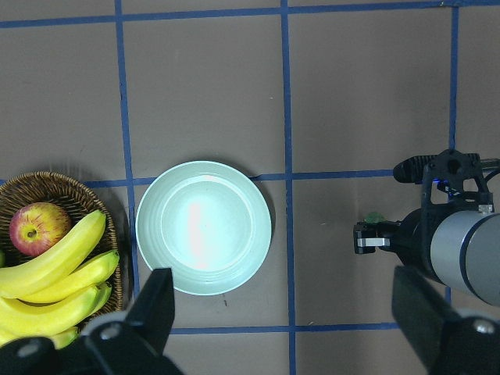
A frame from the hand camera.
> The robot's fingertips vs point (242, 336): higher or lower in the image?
In the image, the robot's fingertips appear higher than point (242, 336).
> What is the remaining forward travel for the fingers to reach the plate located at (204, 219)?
It's 373 mm.
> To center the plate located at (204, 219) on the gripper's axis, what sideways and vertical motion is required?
Go 98 mm left and 89 mm down.
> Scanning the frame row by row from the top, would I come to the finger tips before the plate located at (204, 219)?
No.
